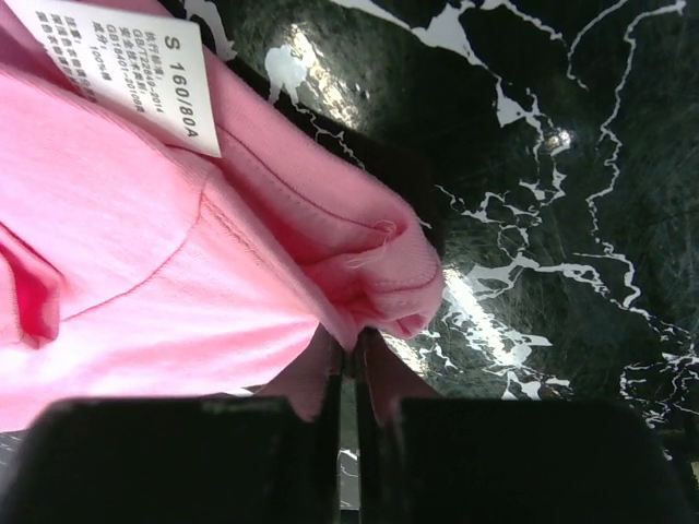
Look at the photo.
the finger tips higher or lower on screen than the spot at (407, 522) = higher
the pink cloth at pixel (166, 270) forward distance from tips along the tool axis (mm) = 7
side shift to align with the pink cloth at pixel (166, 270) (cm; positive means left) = 5.9
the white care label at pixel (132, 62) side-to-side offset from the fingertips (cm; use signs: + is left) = 4.4
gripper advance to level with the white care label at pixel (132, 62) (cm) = 0.7
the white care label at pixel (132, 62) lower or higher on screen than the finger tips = higher
